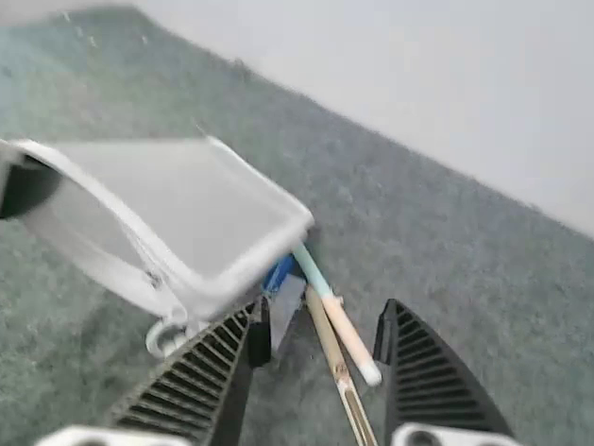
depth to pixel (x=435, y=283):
0.352 m
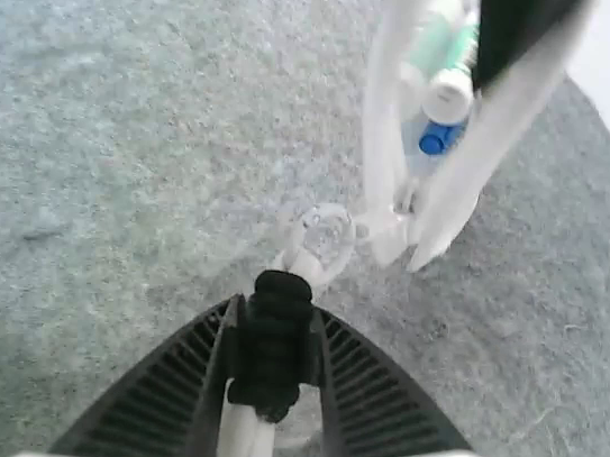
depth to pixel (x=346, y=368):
0.104 m
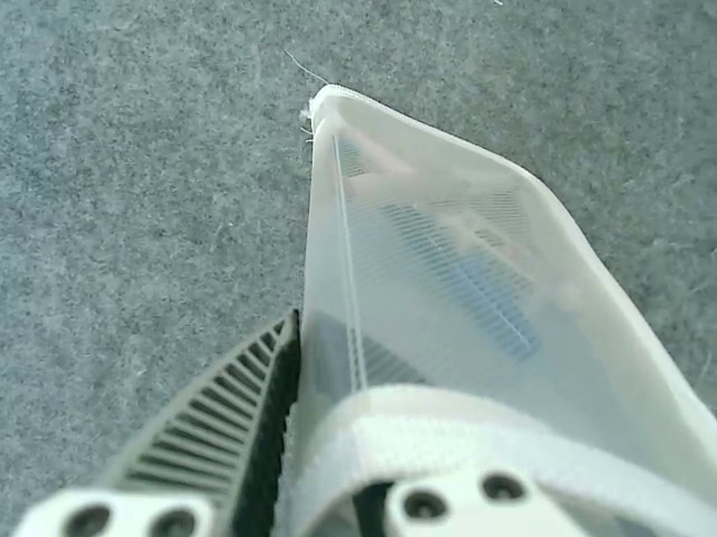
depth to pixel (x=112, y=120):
0.234 m
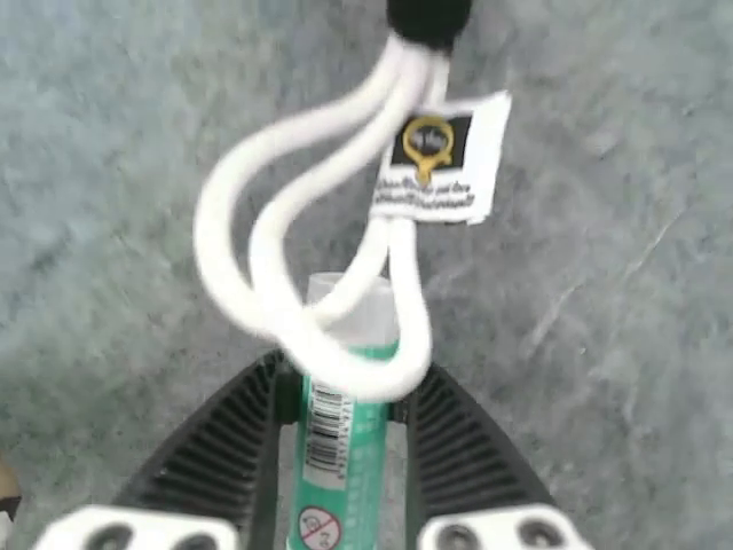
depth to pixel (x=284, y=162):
0.225 m
